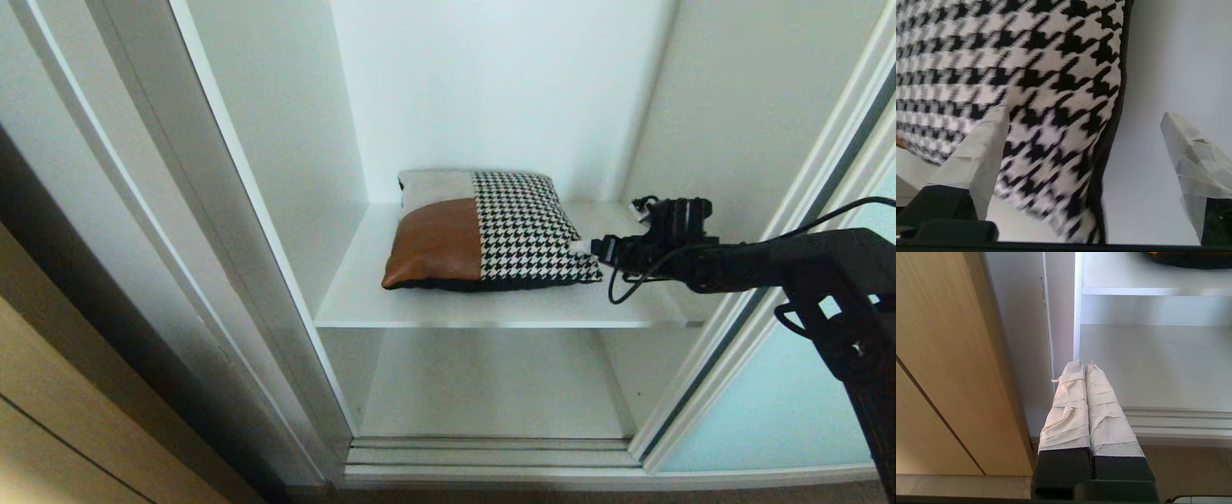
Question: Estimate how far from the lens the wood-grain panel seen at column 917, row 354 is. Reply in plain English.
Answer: The wood-grain panel seen at column 917, row 354 has a depth from the camera of 0.305 metres.

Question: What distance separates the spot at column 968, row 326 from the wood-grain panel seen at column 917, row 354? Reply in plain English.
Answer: Going straight from the spot at column 968, row 326 to the wood-grain panel seen at column 917, row 354 covers 0.090 metres.

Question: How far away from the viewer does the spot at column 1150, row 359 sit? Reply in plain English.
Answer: The spot at column 1150, row 359 lies at roughly 1.108 metres from the camera.

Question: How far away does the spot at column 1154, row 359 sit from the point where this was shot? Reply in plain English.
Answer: Looking through the camera, the spot at column 1154, row 359 is about 1.105 metres away.

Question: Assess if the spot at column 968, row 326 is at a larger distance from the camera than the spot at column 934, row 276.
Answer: yep

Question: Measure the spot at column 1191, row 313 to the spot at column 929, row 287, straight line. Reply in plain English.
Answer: The Euclidean distance from the spot at column 1191, row 313 to the spot at column 929, row 287 measures 1.185 metres.

